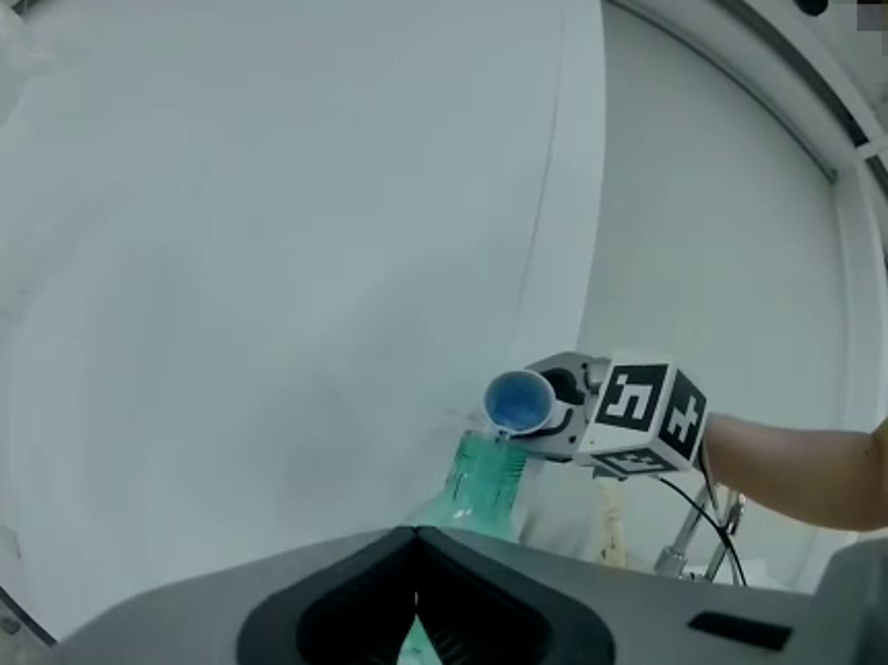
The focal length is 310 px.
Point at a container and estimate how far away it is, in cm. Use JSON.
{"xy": [478, 480], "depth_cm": 26.3}
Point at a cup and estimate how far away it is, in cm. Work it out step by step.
Location: (519, 399)
Opposite edges: (488, 419), (551, 387)
Span in the image = sqrt((551 - 488)**2 + (419 - 387)**2) = 71 px
Actual span ~ 7.5 cm
Distance from the camera = focal length * actual span / span in the image = 310 * 7.5 / 71 = 32.7 cm
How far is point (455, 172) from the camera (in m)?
0.395
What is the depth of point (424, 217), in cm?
39.5
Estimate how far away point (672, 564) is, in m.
0.346
